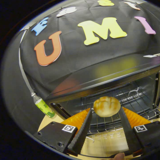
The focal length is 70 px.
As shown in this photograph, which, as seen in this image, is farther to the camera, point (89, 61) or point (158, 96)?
point (89, 61)

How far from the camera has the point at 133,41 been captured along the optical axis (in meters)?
0.357

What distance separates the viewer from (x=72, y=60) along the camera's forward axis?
0.499m

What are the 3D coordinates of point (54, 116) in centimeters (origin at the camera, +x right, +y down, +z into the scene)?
(-18.0, 24.1, 37.2)

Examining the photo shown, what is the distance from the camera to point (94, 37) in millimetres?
434

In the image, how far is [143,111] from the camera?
0.134m

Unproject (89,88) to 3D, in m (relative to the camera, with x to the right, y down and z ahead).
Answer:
(0.013, 0.014, 0.104)

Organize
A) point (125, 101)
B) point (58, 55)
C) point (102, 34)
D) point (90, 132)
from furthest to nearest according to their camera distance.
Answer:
point (58, 55) → point (102, 34) → point (125, 101) → point (90, 132)

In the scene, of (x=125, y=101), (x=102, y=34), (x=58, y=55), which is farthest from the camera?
(x=58, y=55)

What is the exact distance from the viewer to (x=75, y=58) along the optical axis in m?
0.490

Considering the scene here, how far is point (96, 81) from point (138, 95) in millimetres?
212

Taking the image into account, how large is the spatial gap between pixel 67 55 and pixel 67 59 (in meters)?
0.036

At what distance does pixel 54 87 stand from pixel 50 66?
0.193 meters

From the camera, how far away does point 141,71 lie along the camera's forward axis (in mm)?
77

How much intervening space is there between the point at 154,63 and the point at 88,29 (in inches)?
21.74

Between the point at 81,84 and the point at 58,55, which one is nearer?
the point at 81,84

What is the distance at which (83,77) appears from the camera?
6.65 inches

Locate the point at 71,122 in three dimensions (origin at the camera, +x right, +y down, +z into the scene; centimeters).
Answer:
(-2.0, 7.3, 9.4)

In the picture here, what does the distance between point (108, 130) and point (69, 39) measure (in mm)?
646

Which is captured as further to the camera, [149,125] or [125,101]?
[125,101]

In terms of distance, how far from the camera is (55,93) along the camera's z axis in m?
0.145

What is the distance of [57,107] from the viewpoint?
0.484 feet

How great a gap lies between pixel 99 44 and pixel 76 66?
0.235 meters
